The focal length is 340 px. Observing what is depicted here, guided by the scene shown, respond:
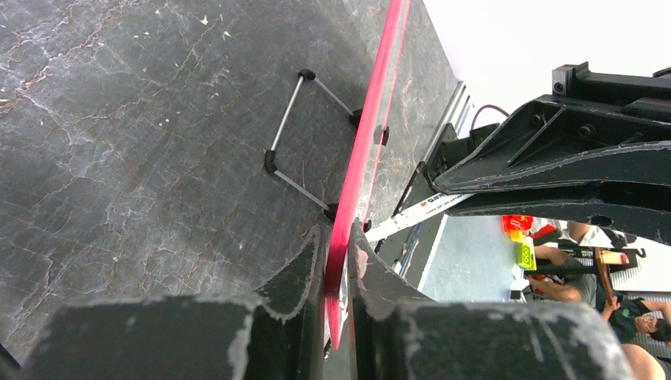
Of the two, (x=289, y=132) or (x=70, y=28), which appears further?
(x=289, y=132)

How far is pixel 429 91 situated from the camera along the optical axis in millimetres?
728

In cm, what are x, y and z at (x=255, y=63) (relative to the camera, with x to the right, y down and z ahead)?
(-9.5, -14.2, 38.0)

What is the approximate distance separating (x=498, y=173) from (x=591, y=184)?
46mm

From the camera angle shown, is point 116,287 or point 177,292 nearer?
point 116,287

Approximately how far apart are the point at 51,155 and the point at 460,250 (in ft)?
2.223

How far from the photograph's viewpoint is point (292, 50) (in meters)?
0.428

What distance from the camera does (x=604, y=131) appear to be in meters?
0.172

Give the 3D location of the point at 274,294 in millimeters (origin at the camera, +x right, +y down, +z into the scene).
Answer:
(-15, 23, 77)

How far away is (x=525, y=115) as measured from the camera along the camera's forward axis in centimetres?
20.3

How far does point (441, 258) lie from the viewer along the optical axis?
2.109 feet

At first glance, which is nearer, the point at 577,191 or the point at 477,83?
the point at 577,191

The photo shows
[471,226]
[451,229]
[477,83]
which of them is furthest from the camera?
[477,83]

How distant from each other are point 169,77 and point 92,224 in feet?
0.462

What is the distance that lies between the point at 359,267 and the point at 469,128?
0.868 metres

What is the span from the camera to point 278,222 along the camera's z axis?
371mm

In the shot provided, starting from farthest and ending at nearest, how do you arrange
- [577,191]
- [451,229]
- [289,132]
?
[451,229]
[289,132]
[577,191]

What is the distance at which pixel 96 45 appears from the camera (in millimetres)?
263

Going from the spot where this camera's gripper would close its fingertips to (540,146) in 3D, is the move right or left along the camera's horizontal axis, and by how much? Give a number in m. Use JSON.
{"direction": "right", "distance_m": 0.112}

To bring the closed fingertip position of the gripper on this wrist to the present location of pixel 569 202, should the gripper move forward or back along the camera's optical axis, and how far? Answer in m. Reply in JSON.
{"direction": "forward", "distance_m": 0.025}

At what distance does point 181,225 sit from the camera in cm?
29.1

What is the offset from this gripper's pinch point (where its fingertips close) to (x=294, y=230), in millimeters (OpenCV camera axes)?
(-50, 26, 237)

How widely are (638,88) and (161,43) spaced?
0.345m

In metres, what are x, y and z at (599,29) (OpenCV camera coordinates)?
(0.544, -0.340, 0.712)

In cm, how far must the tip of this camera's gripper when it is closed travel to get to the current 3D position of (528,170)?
10.4

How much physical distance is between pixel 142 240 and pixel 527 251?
3.412ft

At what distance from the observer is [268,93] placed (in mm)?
388
